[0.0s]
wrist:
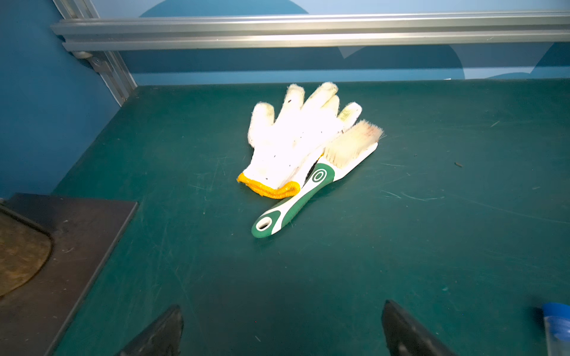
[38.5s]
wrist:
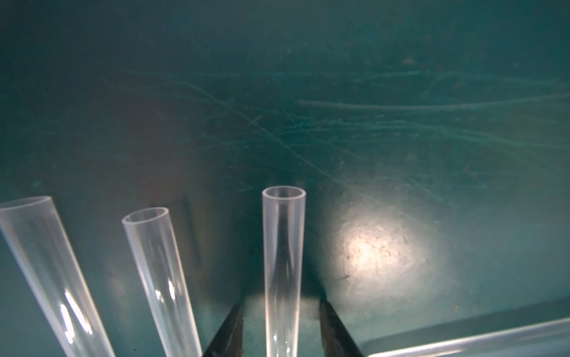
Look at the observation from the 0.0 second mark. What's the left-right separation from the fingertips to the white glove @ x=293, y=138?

1.3 cm to the right.

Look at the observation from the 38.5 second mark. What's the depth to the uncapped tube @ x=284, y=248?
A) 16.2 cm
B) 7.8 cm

B

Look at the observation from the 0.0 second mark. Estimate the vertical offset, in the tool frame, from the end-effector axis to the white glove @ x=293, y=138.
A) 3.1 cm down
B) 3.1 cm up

B

